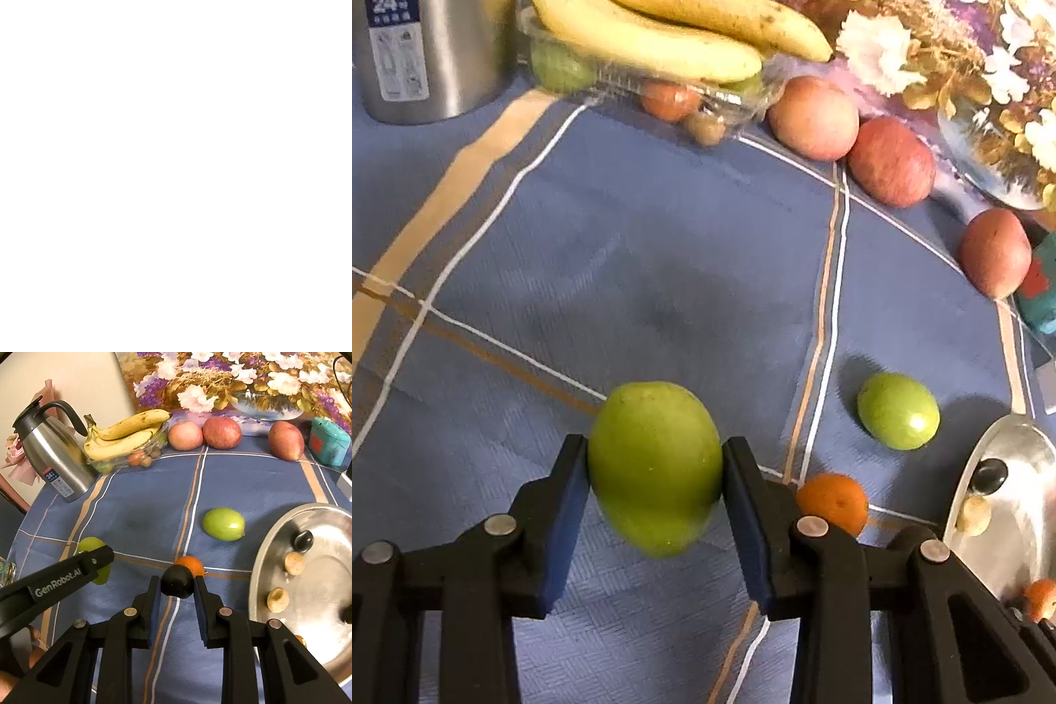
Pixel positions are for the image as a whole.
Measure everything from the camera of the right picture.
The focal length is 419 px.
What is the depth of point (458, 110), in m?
0.231
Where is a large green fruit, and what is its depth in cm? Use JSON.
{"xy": [654, 466], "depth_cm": 9.7}
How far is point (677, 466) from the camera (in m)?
0.098
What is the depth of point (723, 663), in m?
0.142
